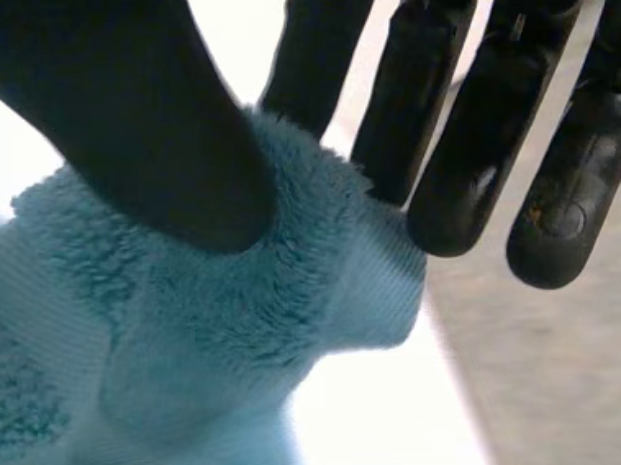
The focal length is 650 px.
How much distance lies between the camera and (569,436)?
1.886 ft

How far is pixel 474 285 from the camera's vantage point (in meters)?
0.706

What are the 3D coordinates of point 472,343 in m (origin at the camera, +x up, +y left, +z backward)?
(-0.118, -0.173, -0.676)

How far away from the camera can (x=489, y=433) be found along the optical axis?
62.0 cm

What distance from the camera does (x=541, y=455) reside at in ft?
1.906

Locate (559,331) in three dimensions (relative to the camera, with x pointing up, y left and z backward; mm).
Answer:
(-99, -248, -626)

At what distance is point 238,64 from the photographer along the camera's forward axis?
2.223ft

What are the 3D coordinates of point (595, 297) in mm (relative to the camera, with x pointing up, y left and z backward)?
(-64, -282, -620)

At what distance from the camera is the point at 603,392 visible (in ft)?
1.886

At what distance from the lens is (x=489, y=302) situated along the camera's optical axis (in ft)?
2.249

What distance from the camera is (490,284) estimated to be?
695 mm

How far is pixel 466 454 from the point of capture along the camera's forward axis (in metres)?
0.579
